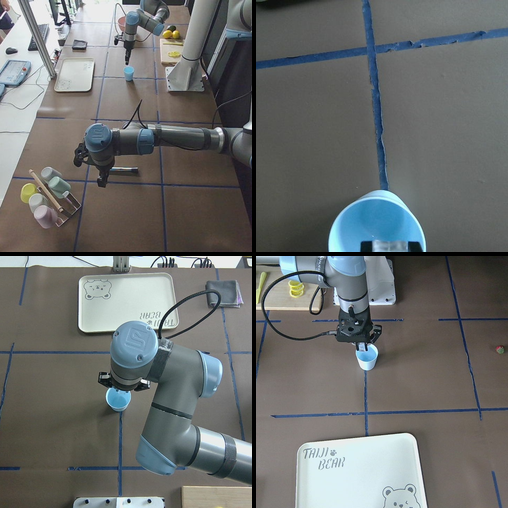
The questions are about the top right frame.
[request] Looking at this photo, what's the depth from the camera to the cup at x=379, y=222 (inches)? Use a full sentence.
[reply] Relative to the camera, the cup at x=379, y=222 sits at a depth of 10.6 inches.
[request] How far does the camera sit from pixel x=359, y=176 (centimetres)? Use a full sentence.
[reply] The z-distance from the camera to pixel x=359, y=176 is 27.9 centimetres.
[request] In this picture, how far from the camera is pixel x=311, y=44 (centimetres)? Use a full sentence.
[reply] The distance between the lens and pixel x=311, y=44 is 29.2 centimetres.
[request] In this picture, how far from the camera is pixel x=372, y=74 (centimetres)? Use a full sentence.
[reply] Seen from the camera, pixel x=372, y=74 lies at a depth of 28.6 centimetres.
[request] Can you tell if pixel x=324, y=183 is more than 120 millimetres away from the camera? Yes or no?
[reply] yes
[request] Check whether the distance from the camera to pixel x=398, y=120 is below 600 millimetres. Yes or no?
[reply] yes
